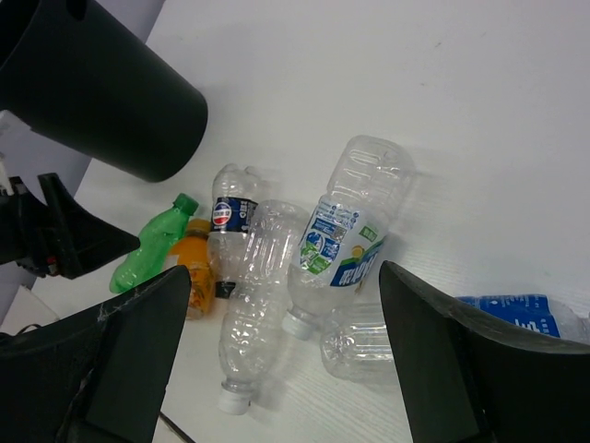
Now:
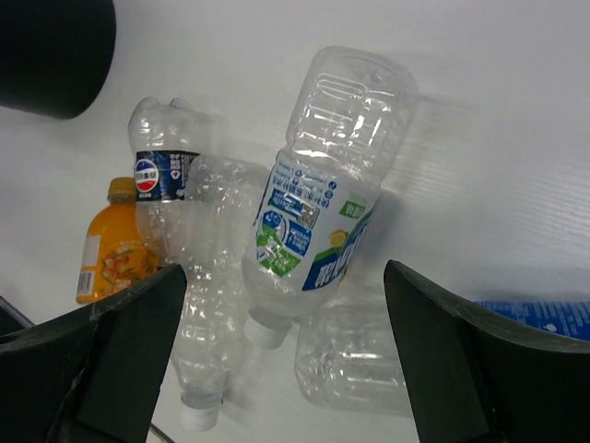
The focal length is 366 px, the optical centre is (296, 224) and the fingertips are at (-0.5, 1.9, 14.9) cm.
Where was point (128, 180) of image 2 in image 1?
[203, 221]
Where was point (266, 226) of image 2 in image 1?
[309, 242]
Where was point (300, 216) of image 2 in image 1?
[332, 234]
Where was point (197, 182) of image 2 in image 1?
[261, 215]
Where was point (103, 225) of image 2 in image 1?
[181, 249]
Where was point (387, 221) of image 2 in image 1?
[392, 254]
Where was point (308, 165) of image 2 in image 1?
[341, 203]
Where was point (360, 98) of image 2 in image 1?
[378, 165]
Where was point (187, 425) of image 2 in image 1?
[224, 407]
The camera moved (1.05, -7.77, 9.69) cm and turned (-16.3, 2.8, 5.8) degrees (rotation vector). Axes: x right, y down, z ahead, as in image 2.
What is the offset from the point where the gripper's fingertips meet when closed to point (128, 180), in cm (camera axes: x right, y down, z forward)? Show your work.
Same point in image 1: (203, 221)
Lens distortion: small
Corrected for the turn = (203, 221) rotated by (16.3, -2.8, -5.8) degrees = (174, 124)
Disparity in y = 124 - 180 = -56 px
Pixels from centre = 124 - 224 = -100 px
Depth = (focal length * move down - pixels from centre * move ahead) / disparity = (366 * (-7.77) - (-100) * 9.69) / (-56) = (-2843.82 - (-969)) / (-56) = -1874.82 / (-56) = 33.5 cm
Right of the camera ≈ -15.5 cm
Down from the camera ≈ -4.0 cm
From the fingertips = (right, down, depth) - fingertips = (-15.5, -4.0, 33.5) - (-0.5, 1.9, 14.9) = (-15.0, -5.9, 18.6) cm
Between the fingers? no
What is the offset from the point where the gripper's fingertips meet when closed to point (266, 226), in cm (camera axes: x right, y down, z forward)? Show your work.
Same point in image 1: (309, 242)
Lens distortion: small
Corrected for the turn = (309, 242) rotated by (16.3, -2.8, -5.8) degrees = (288, 136)
Disparity in y = 136 - 226 = -90 px
Pixels from centre = 136 - 224 = -88 px
Depth = (focal length * move down - pixels from centre * move ahead) / disparity = (366 * (-7.77) - (-88) * 9.69) / (-90) = (-2843.82 - (-852.72)) / (-90) = -1991.1 / (-90) = 22.1 cm
Right of the camera = (x - centre x) * depth / focal length = (266 - 296) * 22.1 / 366 = -1.8 cm
Down from the camera = (y - centre y) * depth / focal length = (226 - 224) * 22.1 / 366 = 0.1 cm
From the fingertips = (right, down, depth) - fingertips = (-1.8, 0.1, 22.1) - (-0.5, 1.9, 14.9) = (-1.3, -1.8, 7.2) cm
Between the fingers? no
